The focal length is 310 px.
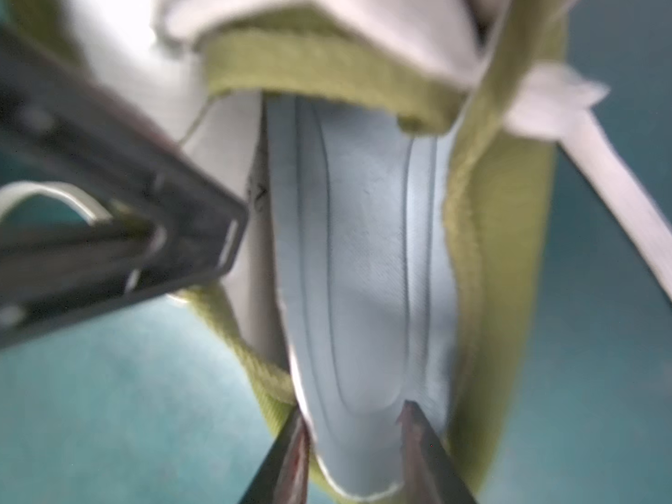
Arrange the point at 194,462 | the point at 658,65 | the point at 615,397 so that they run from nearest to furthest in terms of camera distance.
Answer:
the point at 658,65, the point at 615,397, the point at 194,462

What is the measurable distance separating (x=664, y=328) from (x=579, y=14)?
0.406 feet

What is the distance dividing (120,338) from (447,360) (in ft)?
0.55

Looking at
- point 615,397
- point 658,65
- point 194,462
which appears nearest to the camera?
point 658,65

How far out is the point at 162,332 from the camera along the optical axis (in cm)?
16.3

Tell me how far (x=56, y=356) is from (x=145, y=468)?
0.08 meters

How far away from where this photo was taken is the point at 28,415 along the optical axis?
0.19 meters

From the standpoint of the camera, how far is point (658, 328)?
0.13 m

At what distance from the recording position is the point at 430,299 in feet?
0.43

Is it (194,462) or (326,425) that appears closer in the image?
(326,425)

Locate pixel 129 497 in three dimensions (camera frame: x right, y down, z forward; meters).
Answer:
(-0.123, 0.136, 0.188)

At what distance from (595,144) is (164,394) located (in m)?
0.23

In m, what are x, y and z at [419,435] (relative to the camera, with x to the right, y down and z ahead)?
(0.023, 0.047, 0.085)

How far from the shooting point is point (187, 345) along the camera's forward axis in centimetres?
16.2

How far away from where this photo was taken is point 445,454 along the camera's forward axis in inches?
3.10

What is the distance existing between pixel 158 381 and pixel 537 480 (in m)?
0.20

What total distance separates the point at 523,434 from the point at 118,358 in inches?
8.26

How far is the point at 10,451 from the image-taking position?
19.6 centimetres

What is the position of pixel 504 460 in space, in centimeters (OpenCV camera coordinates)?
(8.2, 9.5, 14.9)

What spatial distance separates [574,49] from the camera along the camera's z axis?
113 millimetres

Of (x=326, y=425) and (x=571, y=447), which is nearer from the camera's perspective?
(x=326, y=425)

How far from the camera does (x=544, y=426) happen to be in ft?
0.47

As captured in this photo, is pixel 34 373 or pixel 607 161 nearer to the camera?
pixel 607 161
